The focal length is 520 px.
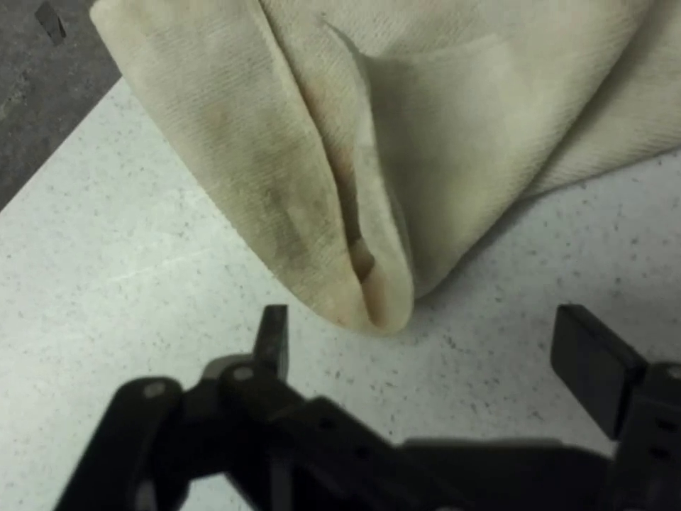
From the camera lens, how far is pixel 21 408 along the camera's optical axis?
26.6 centimetres

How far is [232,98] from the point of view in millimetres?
216

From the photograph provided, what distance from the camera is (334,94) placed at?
0.207 meters

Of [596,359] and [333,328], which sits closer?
[596,359]

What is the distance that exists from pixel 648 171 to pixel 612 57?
0.041 metres

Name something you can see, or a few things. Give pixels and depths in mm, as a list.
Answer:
- speckled countertop (75, 270): 246 mm
- towel (430, 91): 198 mm

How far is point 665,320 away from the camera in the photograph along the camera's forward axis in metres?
0.193

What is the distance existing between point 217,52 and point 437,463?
187mm

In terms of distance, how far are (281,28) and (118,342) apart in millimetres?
161

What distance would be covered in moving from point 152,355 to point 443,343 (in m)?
0.134

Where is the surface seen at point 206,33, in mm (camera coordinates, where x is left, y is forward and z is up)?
(56, 215, 93)

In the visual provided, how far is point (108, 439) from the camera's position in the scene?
93 mm

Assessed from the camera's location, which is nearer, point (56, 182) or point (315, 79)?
point (315, 79)

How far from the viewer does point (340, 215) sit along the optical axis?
211 millimetres

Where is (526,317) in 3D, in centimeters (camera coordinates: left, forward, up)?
(-7.1, 20.3, -2.4)

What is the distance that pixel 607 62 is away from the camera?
184 millimetres

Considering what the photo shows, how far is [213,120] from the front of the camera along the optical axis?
21.9 cm

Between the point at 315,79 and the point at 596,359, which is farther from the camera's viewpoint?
the point at 315,79
